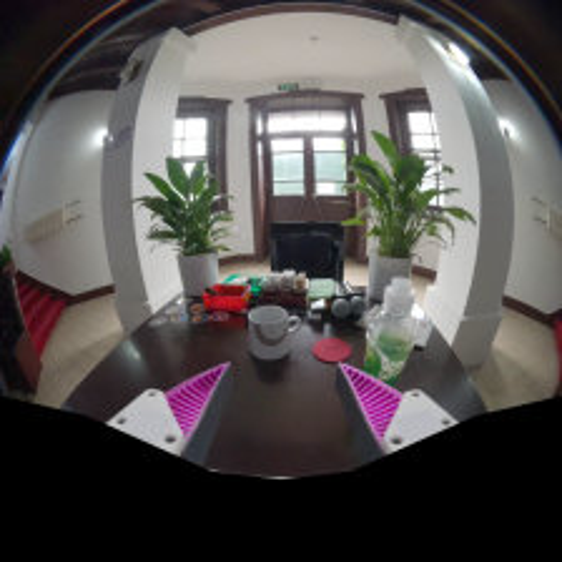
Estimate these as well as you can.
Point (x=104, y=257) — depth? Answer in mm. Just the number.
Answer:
2459
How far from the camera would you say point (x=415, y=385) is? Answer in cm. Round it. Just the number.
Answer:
28
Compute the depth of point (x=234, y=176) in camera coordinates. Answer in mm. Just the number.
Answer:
3440
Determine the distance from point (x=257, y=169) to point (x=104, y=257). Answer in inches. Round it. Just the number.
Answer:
113
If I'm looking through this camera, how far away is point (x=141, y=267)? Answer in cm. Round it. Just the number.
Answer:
114
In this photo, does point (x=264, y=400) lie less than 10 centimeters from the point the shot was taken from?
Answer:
No
